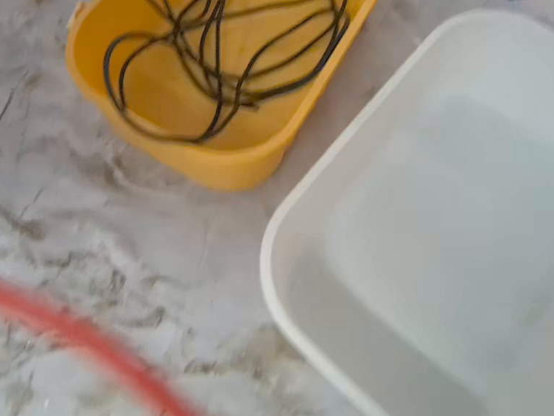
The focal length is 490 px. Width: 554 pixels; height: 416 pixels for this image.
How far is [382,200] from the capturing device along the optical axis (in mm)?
341

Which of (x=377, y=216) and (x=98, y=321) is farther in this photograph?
(x=377, y=216)

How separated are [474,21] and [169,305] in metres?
0.256

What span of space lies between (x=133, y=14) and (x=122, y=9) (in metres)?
0.013

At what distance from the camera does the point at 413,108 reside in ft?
1.167

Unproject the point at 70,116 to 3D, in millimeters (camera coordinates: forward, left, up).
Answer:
(356, 158, 65)

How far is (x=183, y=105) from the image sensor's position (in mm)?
361

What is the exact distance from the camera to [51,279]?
30.8 cm

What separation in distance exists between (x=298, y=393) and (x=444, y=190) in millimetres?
159

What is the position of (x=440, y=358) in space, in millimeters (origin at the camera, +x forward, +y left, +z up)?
(305, -93, -83)

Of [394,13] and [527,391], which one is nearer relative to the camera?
[527,391]

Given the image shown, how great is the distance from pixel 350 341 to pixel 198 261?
0.105 meters

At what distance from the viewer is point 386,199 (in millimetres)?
341

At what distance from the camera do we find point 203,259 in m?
0.320

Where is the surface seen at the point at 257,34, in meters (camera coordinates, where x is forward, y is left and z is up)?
(0.389, 0.018, 0.129)

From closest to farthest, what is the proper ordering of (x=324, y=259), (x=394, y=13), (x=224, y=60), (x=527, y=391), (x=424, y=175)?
(x=527, y=391)
(x=324, y=259)
(x=424, y=175)
(x=224, y=60)
(x=394, y=13)

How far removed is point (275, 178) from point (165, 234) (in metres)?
0.084

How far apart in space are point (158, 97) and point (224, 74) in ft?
0.172

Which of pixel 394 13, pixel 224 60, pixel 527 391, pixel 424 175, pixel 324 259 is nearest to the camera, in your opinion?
pixel 527 391

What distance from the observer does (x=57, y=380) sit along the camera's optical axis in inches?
11.21

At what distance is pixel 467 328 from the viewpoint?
1.026ft

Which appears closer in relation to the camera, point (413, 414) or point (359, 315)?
point (413, 414)

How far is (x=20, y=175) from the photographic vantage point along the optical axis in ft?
1.099
